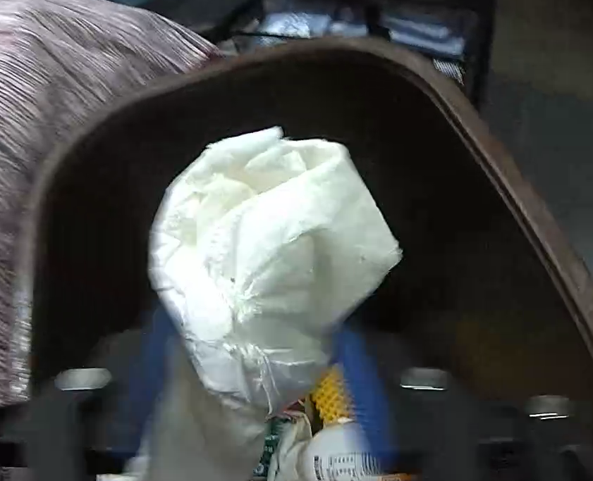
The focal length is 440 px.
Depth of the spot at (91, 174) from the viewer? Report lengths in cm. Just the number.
20.9
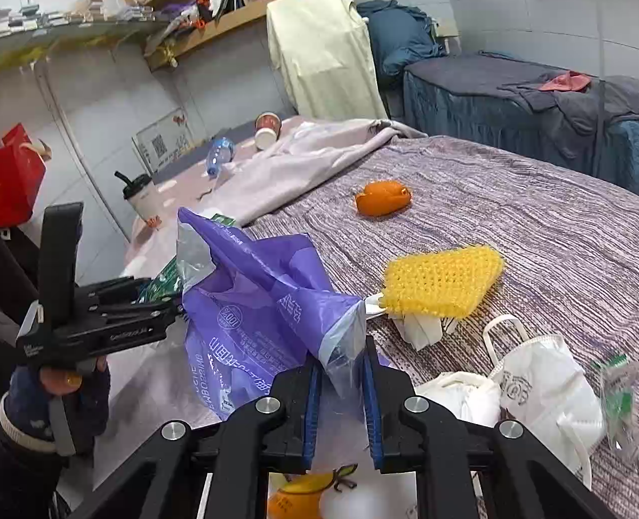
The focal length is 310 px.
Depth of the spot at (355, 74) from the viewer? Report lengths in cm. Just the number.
125.5
